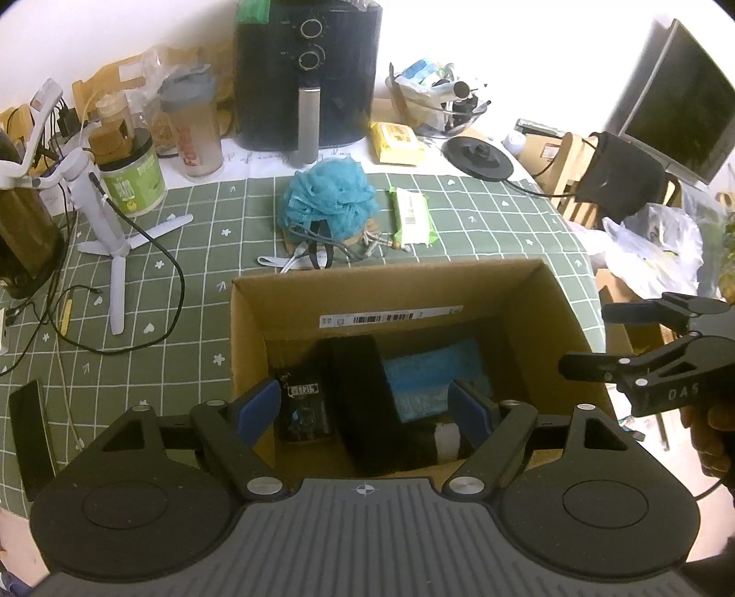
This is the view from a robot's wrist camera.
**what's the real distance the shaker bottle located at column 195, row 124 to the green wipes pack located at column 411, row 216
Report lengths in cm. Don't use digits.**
thirty-six centimetres

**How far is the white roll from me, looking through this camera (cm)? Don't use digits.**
thirty-one centimetres

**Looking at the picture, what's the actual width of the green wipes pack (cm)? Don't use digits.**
six centimetres

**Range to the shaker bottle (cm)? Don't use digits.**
forty-two centimetres

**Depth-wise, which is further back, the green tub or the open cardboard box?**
the green tub

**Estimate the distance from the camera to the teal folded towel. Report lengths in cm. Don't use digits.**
thirty-six centimetres

